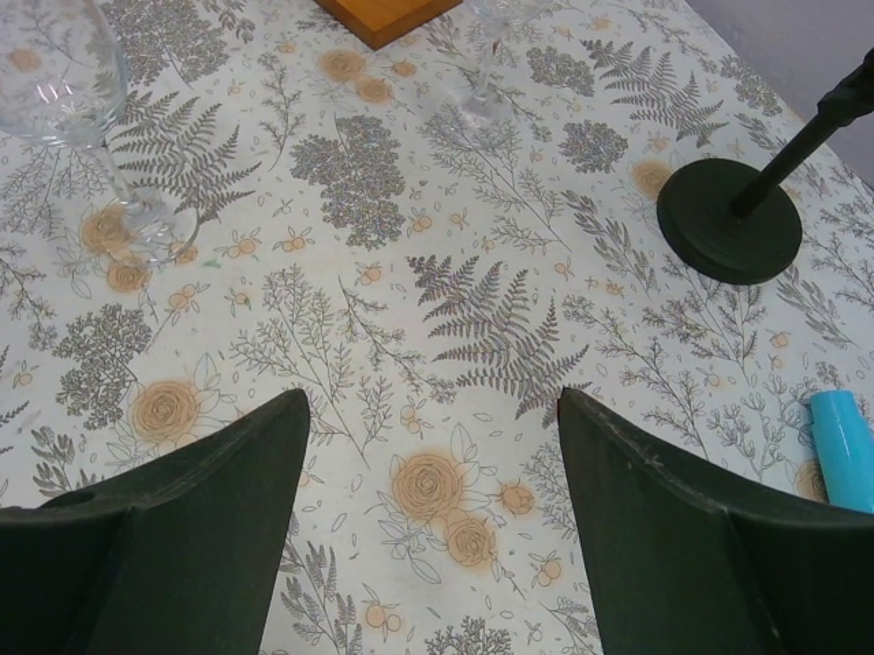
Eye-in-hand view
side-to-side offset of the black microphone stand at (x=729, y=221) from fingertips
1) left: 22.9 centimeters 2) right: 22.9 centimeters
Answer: 2
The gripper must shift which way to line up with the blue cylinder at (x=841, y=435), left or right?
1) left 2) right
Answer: 2
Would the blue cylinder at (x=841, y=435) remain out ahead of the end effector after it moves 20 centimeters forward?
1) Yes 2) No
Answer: 2
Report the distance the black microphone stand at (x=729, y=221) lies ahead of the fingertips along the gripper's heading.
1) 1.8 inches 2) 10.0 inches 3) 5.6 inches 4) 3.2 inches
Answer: 2
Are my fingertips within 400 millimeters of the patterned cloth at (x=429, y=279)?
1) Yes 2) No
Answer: 1
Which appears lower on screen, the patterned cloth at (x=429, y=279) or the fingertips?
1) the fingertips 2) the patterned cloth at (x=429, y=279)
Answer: 1
